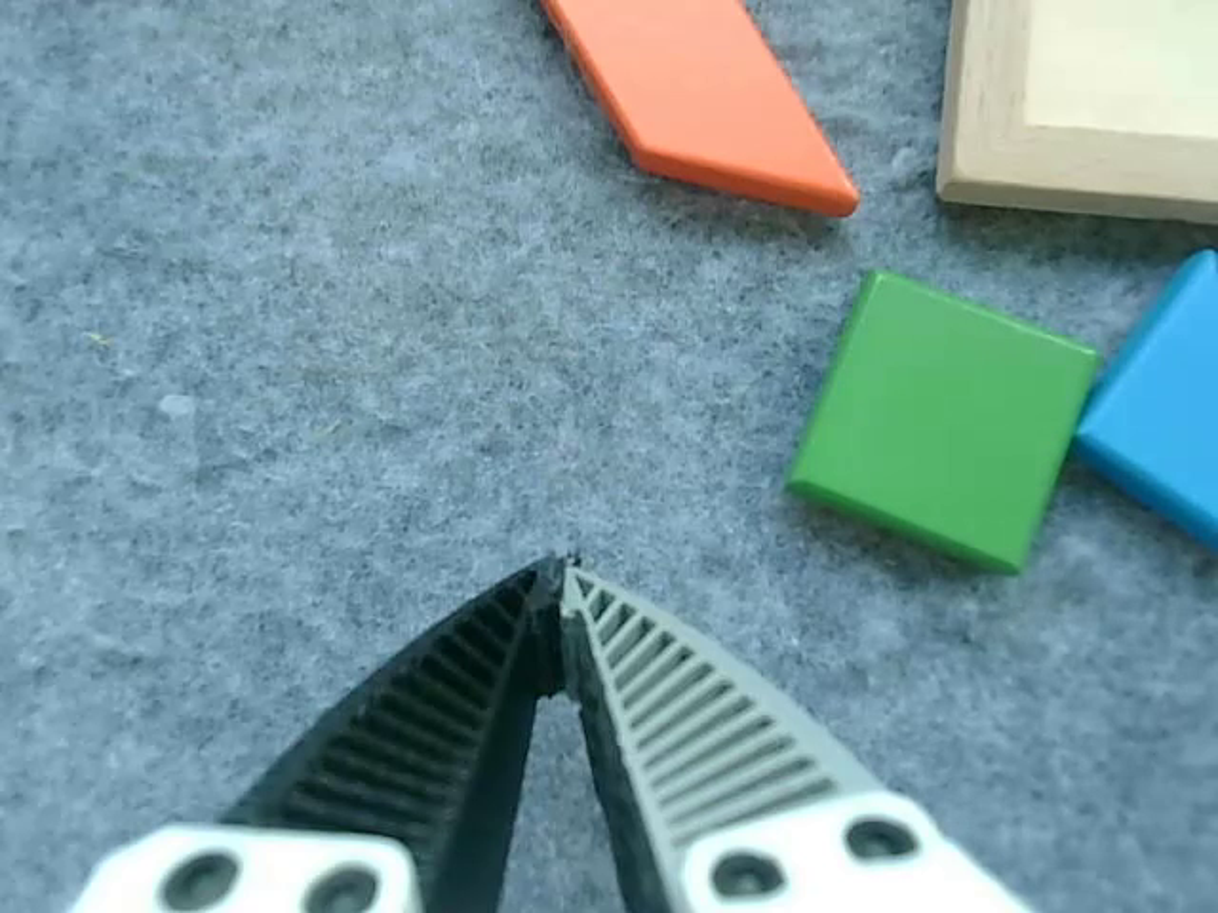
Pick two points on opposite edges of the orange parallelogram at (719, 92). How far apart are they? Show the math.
True span ≈ 2.6 cm
Edges: (627, 149), (775, 59)
Span in pixels = √((775 − 627)² + (149 − 59)²) = 173 px
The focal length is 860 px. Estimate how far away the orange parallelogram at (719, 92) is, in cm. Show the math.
Distance = focal length × true span ÷ span in pixels = 860 × 2.6 ÷ 173 = 12.9 cm
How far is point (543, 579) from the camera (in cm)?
12.4
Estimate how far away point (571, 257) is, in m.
0.140
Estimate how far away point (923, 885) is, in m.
0.068
